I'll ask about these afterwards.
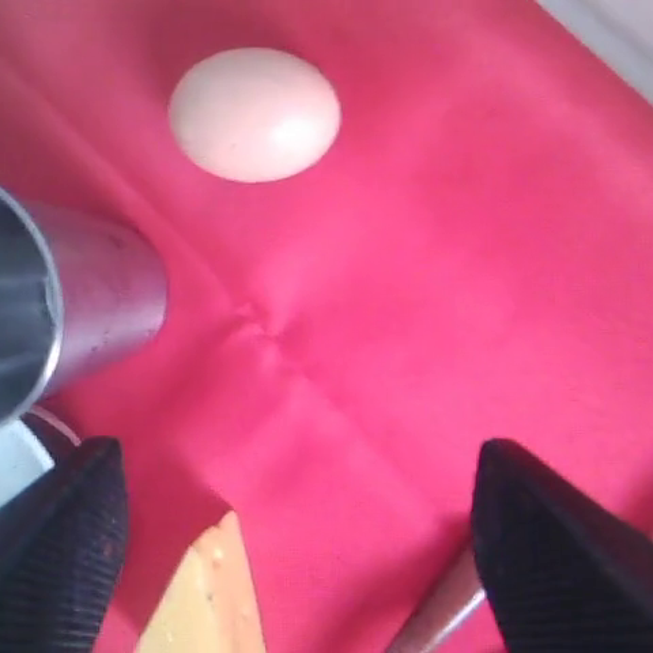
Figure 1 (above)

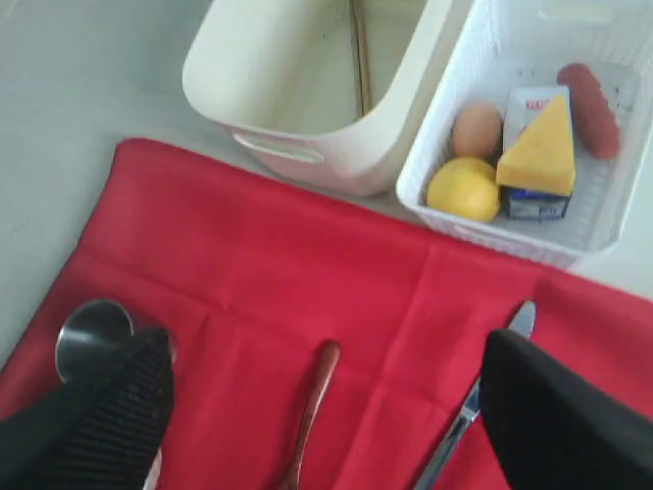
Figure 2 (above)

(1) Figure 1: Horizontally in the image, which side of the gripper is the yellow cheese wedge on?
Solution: Left.
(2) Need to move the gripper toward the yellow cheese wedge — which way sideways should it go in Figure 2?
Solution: Right.
